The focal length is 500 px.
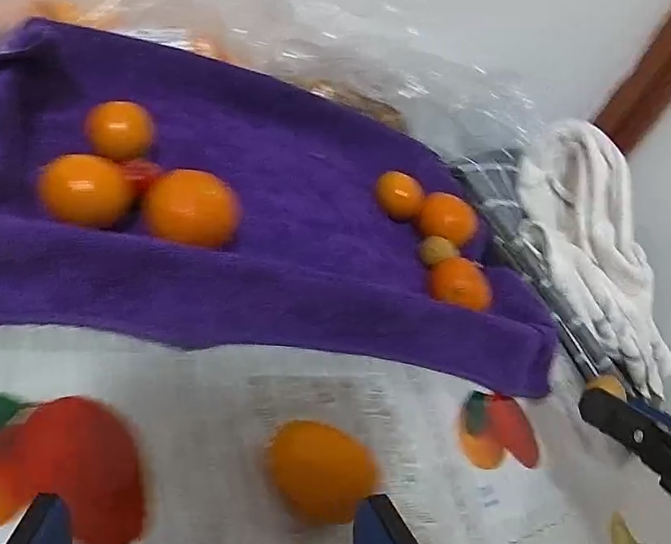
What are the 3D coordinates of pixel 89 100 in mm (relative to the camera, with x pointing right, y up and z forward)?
(-139, 110, 264)

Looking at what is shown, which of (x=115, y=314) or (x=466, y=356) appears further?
(x=466, y=356)

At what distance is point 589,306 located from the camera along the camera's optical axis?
415 mm

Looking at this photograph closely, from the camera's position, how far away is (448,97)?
41.6cm

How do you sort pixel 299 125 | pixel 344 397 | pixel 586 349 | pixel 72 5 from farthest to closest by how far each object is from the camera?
pixel 586 349, pixel 299 125, pixel 72 5, pixel 344 397

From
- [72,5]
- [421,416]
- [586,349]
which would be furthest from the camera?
[586,349]

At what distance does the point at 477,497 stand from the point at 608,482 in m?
0.179

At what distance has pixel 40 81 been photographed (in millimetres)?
225

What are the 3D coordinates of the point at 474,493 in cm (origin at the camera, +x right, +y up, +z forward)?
(7.3, -10.3, 22.3)

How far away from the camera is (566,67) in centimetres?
60.1

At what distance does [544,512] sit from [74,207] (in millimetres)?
283

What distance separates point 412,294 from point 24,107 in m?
0.212

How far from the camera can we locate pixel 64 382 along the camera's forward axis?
0.473ft

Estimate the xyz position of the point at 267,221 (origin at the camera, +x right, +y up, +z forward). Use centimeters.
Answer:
(-3.6, 2.7, 26.6)

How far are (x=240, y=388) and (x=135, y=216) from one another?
0.090 meters

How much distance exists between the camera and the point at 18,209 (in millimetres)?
157

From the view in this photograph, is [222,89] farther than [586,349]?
No

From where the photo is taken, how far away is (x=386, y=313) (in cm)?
22.5

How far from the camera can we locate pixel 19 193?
6.49 inches

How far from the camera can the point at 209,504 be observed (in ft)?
0.476

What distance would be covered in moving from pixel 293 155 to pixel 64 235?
224mm

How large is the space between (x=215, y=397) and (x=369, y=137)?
0.923 ft
